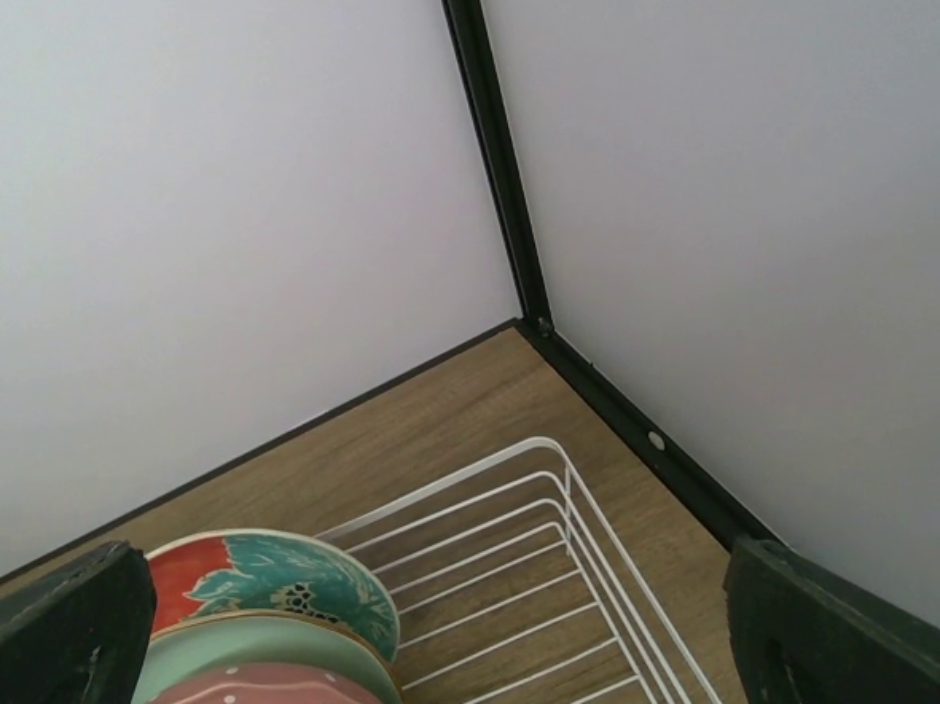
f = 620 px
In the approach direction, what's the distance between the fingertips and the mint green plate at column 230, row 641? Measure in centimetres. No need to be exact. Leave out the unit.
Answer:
18
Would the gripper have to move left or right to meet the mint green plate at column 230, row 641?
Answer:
left
